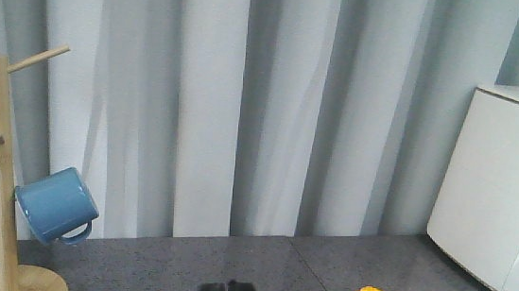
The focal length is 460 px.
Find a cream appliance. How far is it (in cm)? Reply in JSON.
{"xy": [478, 222], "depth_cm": 75.2}
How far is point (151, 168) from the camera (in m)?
0.709
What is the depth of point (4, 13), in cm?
56.0
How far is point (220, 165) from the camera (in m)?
0.713
